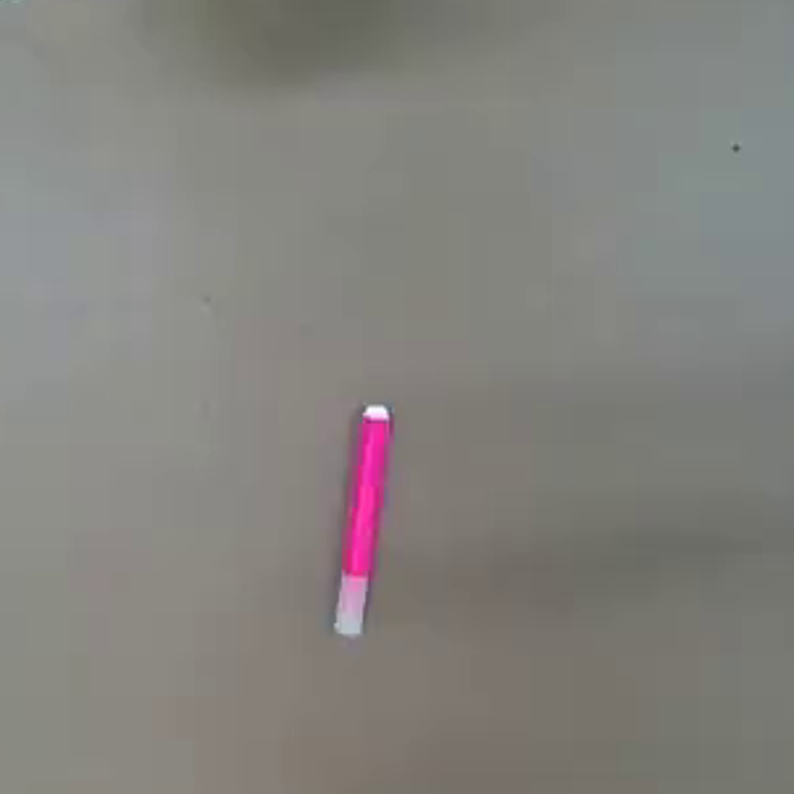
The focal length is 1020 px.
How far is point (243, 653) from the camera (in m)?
0.603
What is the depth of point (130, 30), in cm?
53.4
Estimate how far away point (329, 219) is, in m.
0.555
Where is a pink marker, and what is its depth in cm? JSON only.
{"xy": [374, 421], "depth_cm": 56.6}
